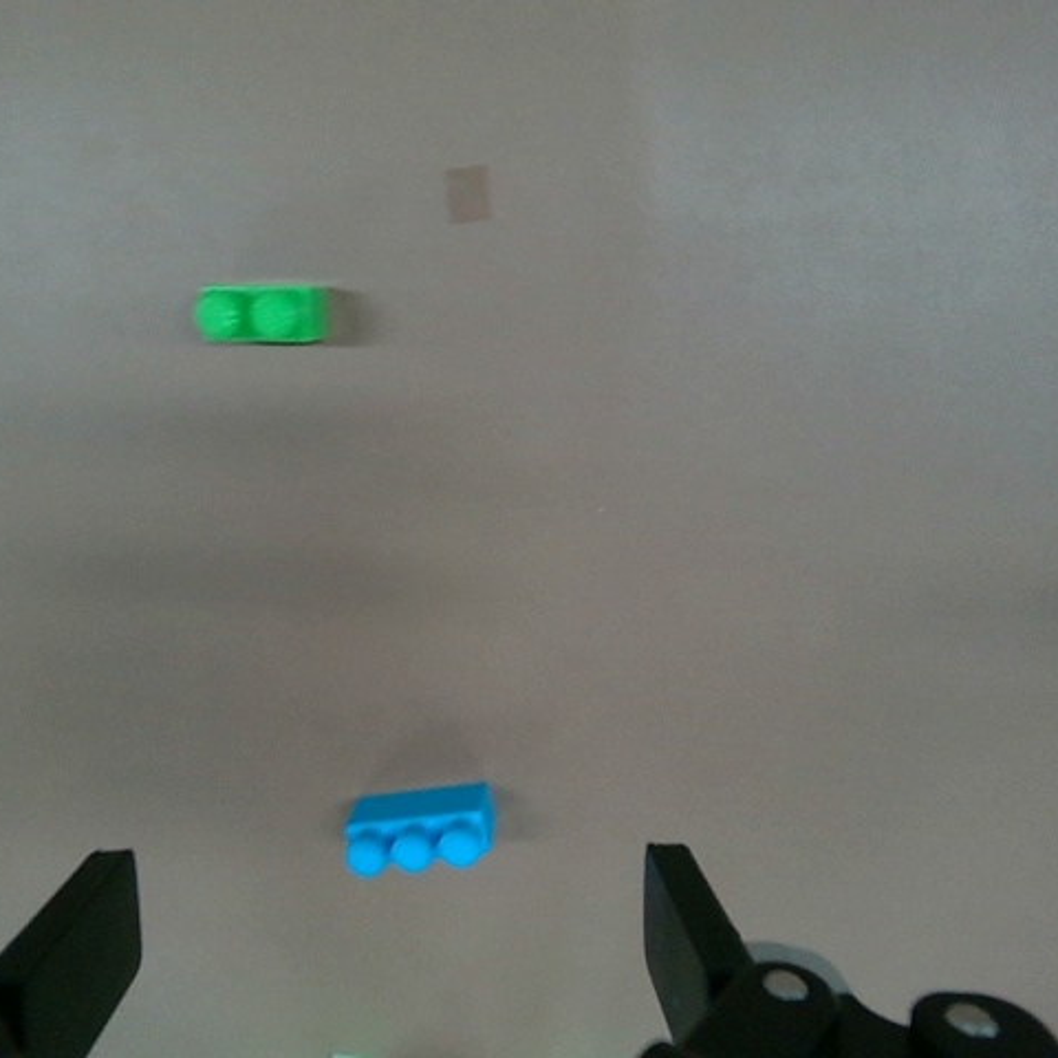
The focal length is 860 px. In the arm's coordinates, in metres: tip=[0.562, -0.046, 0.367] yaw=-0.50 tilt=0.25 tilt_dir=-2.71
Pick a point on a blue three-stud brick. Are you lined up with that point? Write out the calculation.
Blue three-stud brick: at (422, 829)
Where the gripper would land: (525, 463)
Gap right in the image ~ -0.064 m
Gap up in the image ~ -0.235 m
Image right, in the arm's axes = (cos(yaw), sin(yaw)) = (cos(-0.50), sin(-0.50)) = (0.878, -0.479)
Image up, in the arm's axes = (-sin(yaw), cos(yaw)) = (0.479, 0.878)
Move = gap right * image right + gap up * image up = -0.064 * (0.878, -0.479) + (-0.235) * (0.479, 0.878) = (-0.169, -0.176) m
New position = tip + move = (0.562, -0.046) + (-0.169, -0.176) = (0.393, -0.222) m
Length of the move = sqrt((-0.169)**2 + (-0.176)**2) = 0.244 m
Lined up (within 0.02 m)? 0.244 >= 0.02, so no
